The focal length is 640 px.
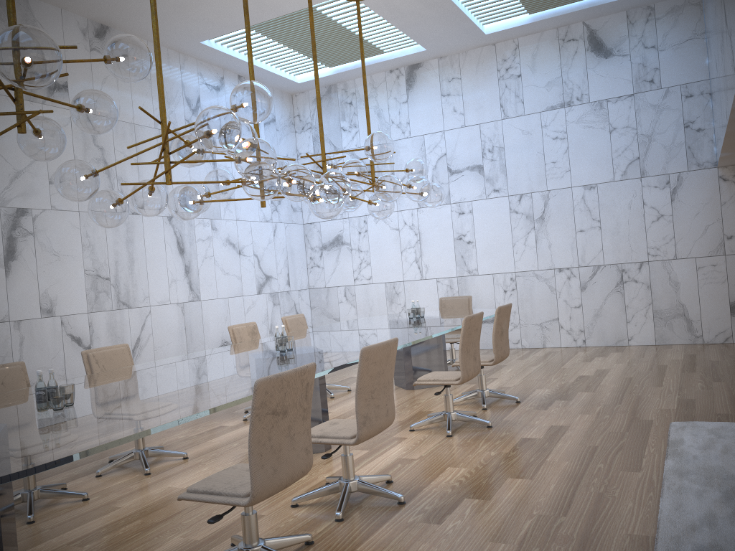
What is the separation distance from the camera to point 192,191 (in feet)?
16.4

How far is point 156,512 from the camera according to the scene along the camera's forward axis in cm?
411

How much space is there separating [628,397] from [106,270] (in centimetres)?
629

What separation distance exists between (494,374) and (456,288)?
2.93 meters

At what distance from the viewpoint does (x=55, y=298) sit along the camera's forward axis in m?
7.43

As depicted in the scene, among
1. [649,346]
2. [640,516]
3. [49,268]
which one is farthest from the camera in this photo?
[649,346]

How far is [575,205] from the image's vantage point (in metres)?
9.91

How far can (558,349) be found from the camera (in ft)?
32.7

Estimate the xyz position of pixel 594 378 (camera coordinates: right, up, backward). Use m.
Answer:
(2.61, -1.18, -7.31)

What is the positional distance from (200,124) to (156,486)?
2.65m

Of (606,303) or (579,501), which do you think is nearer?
(579,501)

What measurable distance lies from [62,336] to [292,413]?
545cm

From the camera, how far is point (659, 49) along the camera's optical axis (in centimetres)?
928

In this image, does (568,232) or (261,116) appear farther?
(568,232)

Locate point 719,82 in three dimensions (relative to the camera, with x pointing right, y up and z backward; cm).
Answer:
(369, 202, -667)

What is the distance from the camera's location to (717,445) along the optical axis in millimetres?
4389

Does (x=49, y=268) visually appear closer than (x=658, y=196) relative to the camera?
Yes

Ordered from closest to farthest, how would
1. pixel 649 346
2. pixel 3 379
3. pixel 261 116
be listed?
pixel 261 116, pixel 3 379, pixel 649 346

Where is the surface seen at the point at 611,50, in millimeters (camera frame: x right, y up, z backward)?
(3668, 3387, -9582)

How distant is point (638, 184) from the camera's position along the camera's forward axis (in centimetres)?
948

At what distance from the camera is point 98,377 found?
15.3 ft

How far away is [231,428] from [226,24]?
5.52 m

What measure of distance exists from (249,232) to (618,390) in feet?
21.3
